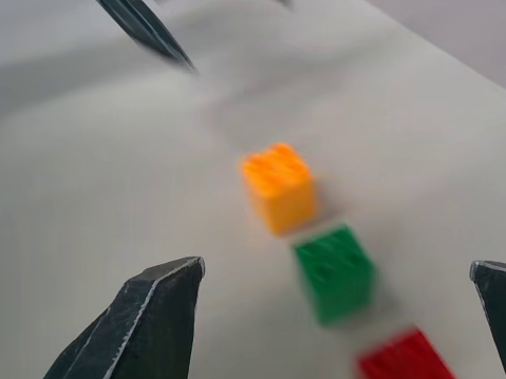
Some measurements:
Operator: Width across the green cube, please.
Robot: 3 cm.
